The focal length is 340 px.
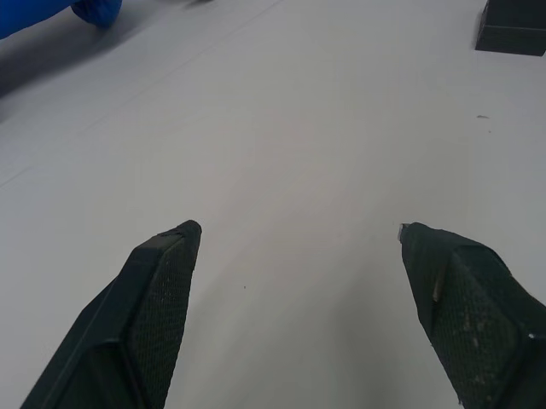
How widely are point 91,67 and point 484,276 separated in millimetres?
358

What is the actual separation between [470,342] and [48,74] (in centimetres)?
39.0

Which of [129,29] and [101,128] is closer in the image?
[101,128]

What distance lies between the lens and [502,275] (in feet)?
0.213

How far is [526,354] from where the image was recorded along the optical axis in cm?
5.4

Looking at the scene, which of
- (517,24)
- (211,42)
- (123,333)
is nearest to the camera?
(123,333)

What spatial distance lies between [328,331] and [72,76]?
0.324 m

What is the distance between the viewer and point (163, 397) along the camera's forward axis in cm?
7.1

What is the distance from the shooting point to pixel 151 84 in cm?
28.1

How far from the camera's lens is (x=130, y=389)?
2.40 inches

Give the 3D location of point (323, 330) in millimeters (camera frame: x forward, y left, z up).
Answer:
(129, -19, -48)

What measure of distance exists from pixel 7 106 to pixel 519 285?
38.4 centimetres

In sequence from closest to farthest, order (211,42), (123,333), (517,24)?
(123,333)
(517,24)
(211,42)

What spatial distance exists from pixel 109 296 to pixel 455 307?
0.070 metres

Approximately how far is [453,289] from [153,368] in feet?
0.210

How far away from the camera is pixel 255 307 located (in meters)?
0.139

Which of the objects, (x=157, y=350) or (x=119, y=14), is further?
(x=119, y=14)

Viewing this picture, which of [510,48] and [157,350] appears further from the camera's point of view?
[510,48]

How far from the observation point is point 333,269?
149mm

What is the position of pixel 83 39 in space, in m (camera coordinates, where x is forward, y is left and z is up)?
(0.348, 0.199, 0.174)

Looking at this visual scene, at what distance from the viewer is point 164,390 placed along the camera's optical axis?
0.233ft

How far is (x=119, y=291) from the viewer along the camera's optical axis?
0.064m

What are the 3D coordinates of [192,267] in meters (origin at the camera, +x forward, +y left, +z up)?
(0.096, 0.023, -0.018)
